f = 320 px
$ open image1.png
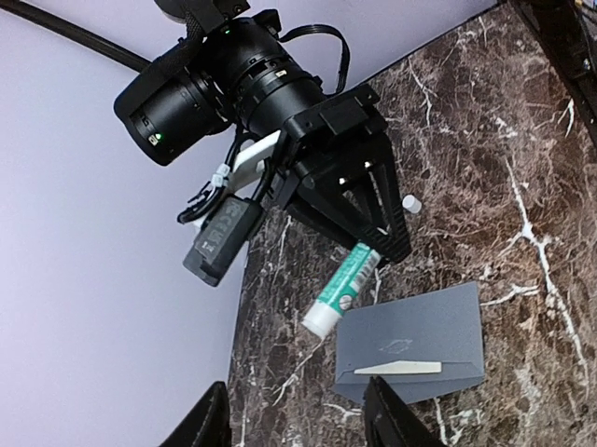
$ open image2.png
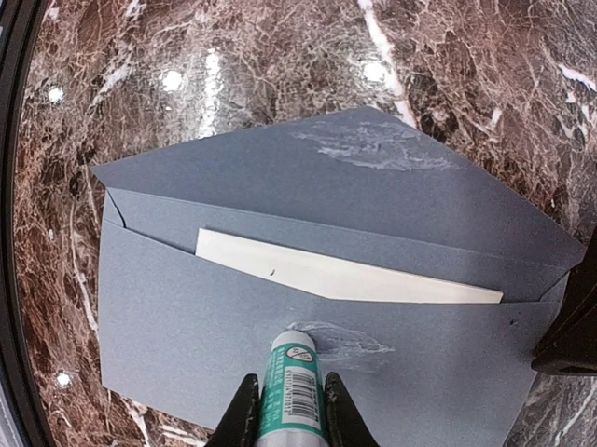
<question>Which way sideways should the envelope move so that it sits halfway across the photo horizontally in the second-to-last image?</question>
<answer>left</answer>
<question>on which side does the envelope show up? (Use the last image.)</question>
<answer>left</answer>
